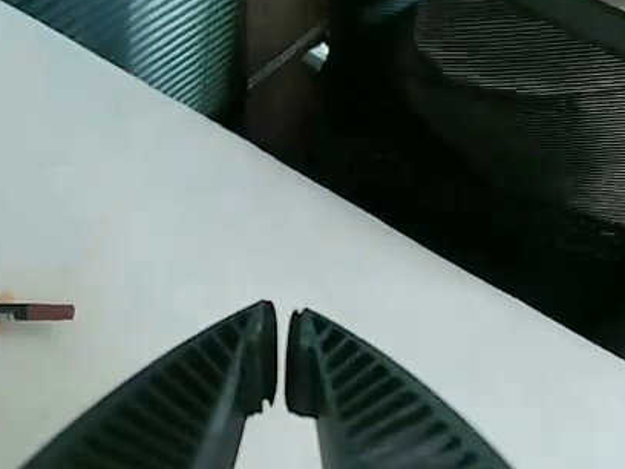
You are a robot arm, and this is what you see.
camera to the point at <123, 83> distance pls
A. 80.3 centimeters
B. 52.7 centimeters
B.
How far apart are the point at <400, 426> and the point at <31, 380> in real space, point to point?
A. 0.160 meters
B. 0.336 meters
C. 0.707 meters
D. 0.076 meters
B.
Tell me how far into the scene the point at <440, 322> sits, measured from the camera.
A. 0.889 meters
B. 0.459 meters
B.
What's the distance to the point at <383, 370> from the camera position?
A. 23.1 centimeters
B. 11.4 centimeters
B.
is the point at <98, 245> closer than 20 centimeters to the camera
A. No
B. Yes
A.
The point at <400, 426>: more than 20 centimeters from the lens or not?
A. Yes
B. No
B.
